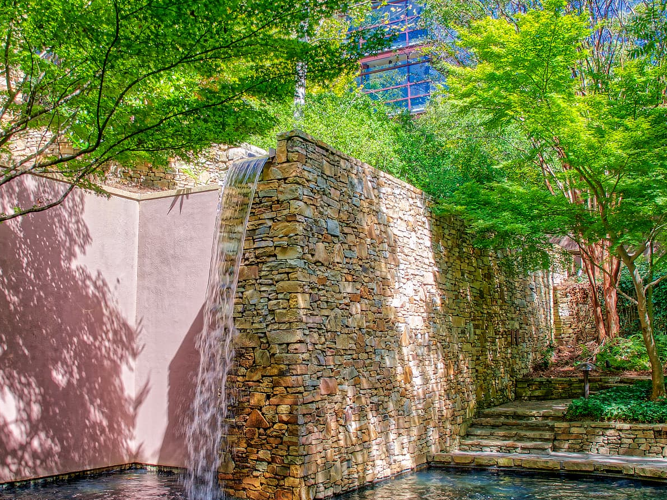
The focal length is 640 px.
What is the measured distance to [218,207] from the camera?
771 centimetres

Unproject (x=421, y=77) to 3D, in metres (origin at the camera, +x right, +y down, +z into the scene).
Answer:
(3.19, -6.36, 23.76)

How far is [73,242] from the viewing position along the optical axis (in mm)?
7902

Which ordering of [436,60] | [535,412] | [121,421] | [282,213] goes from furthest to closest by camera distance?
[436,60] > [535,412] > [121,421] > [282,213]

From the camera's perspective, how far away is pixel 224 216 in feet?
24.4

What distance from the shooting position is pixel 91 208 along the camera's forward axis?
26.9 feet

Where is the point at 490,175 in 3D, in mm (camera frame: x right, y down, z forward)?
(3142, -1521, 13206)

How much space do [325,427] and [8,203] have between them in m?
4.38

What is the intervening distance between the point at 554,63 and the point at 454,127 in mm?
6496

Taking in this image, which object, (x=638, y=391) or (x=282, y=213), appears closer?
(x=282, y=213)

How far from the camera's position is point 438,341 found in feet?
31.2

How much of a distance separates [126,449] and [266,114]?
4984mm

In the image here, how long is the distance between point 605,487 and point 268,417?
3.91 meters

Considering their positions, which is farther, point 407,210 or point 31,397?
point 407,210

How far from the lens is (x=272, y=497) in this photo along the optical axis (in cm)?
635

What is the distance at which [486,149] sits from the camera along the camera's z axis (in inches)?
575

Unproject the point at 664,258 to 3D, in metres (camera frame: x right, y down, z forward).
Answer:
(4.89, 0.11, 9.96)

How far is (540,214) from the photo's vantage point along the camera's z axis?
982cm

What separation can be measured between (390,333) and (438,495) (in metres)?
1.98

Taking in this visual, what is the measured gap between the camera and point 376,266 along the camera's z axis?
8.06 meters

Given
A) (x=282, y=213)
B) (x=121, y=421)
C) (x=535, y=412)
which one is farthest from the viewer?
(x=535, y=412)

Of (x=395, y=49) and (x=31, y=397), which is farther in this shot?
(x=395, y=49)

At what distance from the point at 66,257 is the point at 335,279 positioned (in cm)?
344
